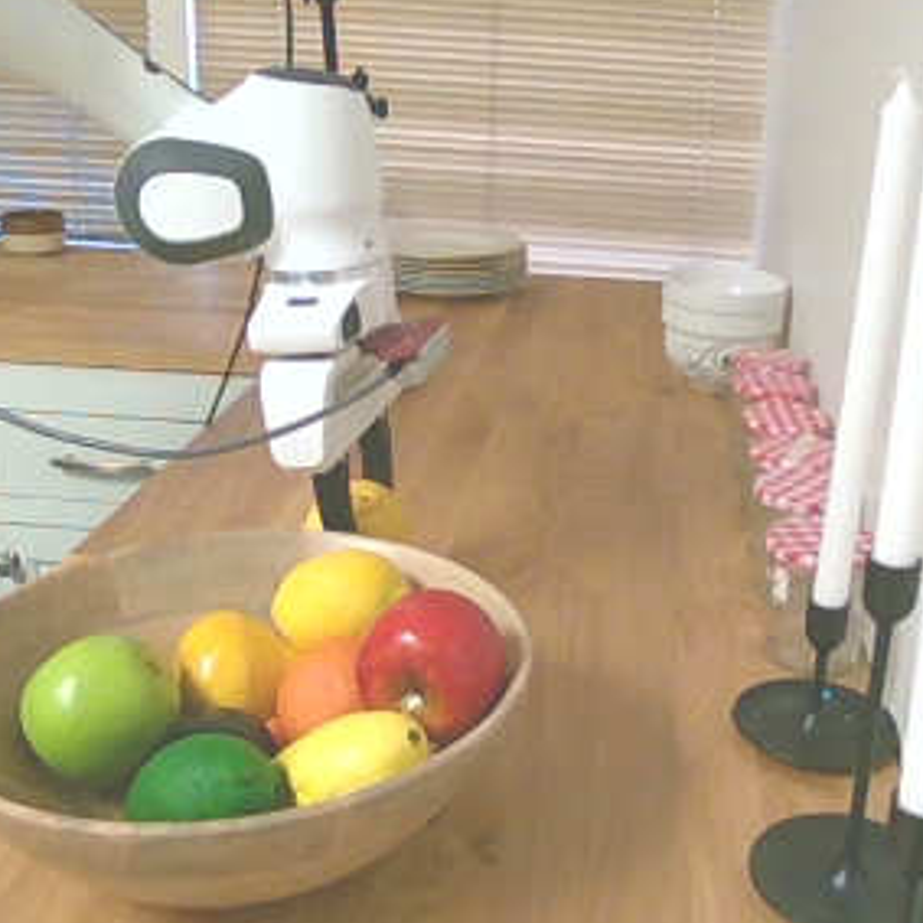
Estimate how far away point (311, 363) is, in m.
0.83
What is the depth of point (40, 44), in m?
0.90
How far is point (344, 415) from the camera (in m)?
0.88
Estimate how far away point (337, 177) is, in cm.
84.3
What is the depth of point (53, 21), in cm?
89.6
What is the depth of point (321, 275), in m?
0.86
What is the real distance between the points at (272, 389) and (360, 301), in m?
0.09
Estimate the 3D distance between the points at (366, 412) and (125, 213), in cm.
21.2
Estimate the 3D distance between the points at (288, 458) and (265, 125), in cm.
21.8
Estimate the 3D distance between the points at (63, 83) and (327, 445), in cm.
34.2
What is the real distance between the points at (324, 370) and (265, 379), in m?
0.04
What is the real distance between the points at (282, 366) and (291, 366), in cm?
0.7
